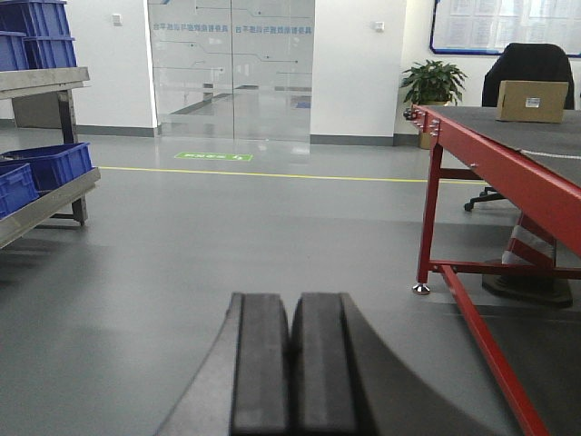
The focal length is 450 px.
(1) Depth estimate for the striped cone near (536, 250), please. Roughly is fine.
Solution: ~1.9 meters
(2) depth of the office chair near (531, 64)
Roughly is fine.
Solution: ~2.9 meters
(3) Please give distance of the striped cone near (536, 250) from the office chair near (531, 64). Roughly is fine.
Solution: ~1.5 meters
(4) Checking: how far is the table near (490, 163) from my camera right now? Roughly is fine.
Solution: ~1.2 meters
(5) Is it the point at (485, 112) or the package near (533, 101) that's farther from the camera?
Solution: the point at (485, 112)
